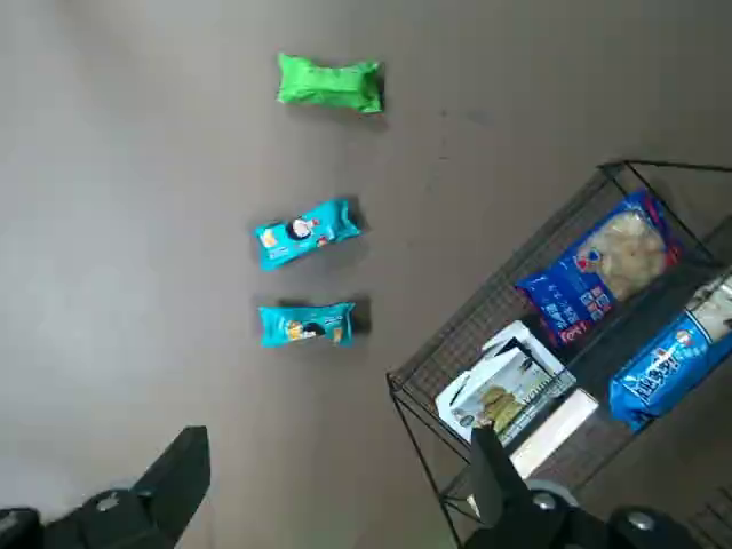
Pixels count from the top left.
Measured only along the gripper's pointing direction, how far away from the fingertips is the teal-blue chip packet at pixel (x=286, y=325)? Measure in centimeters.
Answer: ~39.5 cm
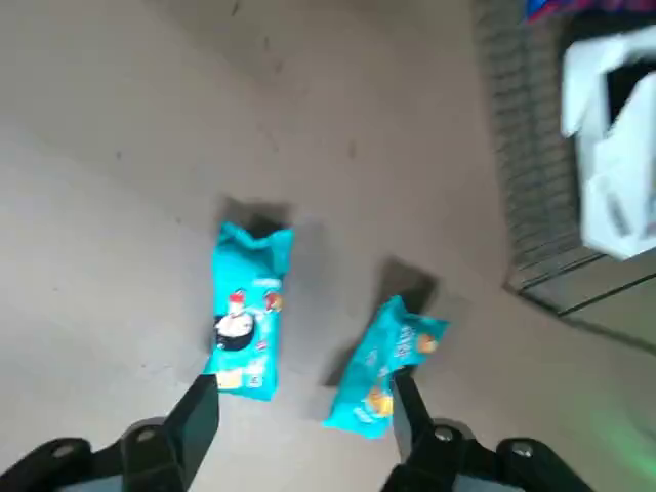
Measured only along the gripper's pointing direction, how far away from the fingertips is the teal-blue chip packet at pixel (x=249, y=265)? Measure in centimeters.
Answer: ~11.1 cm
